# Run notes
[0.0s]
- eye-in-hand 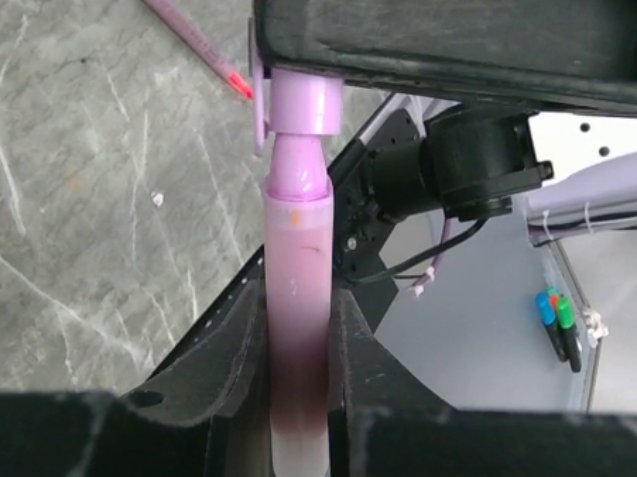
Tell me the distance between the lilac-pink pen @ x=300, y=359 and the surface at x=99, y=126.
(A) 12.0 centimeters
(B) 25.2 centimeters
(B) 25.2 centimeters
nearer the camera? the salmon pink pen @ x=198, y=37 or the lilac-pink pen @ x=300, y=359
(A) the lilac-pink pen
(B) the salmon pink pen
(A) the lilac-pink pen
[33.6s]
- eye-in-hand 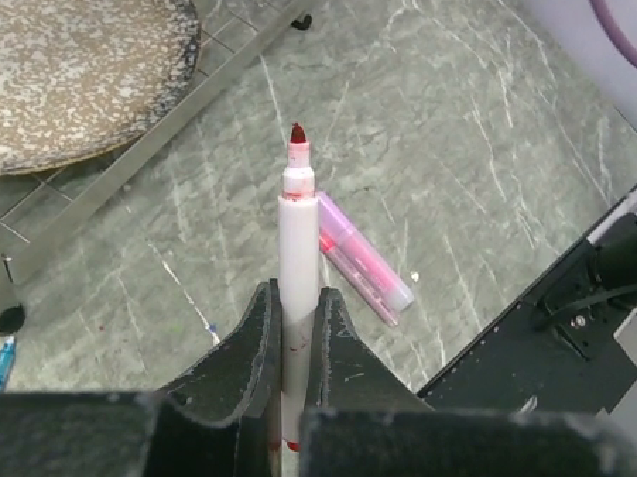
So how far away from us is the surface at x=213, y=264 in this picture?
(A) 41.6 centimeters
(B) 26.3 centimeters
(A) 41.6 centimeters
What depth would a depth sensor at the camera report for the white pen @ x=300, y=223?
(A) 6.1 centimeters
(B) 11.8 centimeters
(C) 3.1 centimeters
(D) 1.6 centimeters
(B) 11.8 centimeters
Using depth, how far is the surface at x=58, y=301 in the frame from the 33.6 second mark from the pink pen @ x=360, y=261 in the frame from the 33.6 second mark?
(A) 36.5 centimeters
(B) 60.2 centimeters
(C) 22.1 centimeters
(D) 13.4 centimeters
(C) 22.1 centimeters
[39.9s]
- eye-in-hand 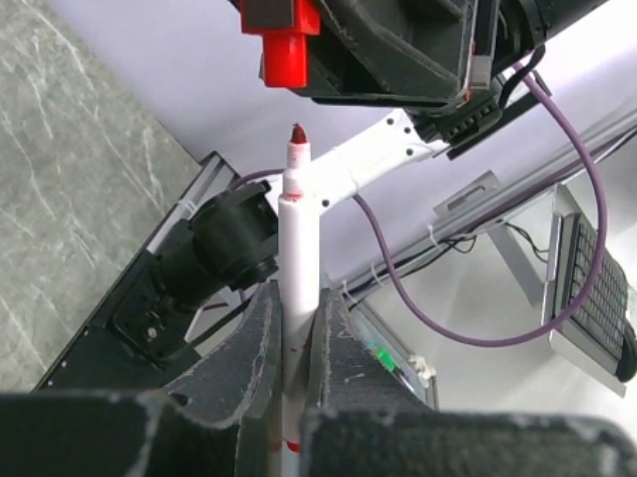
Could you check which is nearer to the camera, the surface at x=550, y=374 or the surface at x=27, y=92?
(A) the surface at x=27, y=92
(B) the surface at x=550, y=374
(A) the surface at x=27, y=92
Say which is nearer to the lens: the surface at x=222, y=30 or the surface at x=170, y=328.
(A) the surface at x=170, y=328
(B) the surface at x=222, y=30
(A) the surface at x=170, y=328
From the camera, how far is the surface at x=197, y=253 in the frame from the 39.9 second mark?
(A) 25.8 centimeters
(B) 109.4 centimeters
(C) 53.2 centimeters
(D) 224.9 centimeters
(C) 53.2 centimeters
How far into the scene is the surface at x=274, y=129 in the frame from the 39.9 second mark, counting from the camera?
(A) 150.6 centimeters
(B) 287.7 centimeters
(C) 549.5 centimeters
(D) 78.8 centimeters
(D) 78.8 centimeters
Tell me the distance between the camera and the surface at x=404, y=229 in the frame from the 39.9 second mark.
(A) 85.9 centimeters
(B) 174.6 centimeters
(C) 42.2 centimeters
(A) 85.9 centimeters
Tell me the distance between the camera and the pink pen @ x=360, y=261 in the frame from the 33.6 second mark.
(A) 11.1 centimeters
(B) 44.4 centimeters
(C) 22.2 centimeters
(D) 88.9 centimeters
(B) 44.4 centimeters
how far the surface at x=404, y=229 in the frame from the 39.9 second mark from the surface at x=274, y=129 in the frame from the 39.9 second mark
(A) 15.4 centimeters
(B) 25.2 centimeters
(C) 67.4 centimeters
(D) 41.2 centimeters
(B) 25.2 centimeters
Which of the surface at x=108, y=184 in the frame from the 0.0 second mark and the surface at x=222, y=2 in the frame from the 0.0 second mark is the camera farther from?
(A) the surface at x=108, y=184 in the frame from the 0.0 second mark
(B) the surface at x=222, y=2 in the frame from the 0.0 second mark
(B) the surface at x=222, y=2 in the frame from the 0.0 second mark
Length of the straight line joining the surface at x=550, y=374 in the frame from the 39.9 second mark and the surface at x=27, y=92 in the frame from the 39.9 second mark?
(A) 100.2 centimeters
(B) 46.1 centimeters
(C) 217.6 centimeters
(A) 100.2 centimeters
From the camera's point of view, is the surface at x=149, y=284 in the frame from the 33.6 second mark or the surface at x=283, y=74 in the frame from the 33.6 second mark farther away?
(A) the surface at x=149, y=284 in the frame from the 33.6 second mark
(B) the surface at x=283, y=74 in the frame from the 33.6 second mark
(B) the surface at x=283, y=74 in the frame from the 33.6 second mark
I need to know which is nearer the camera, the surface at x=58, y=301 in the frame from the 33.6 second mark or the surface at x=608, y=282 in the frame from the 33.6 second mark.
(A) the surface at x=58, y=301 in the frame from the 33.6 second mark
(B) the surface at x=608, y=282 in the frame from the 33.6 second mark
(A) the surface at x=58, y=301 in the frame from the 33.6 second mark
